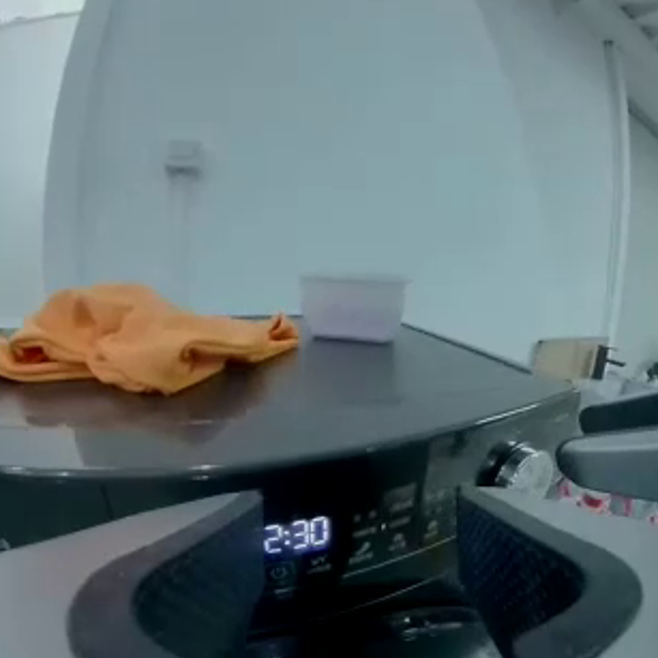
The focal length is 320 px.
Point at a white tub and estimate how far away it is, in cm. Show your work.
Pixel: (354, 307)
Edges: (301, 309), (401, 309)
Span in the image = 401 - 301 = 100 px
True span ≈ 14.0 cm
Distance = focal length × true span / span in the image = 320 × 14.0 / 100 = 44.8 cm
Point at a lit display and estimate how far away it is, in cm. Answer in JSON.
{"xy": [294, 536], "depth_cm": 16.8}
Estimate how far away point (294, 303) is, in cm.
90.8
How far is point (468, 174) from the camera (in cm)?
101.2
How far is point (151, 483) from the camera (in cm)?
13.7
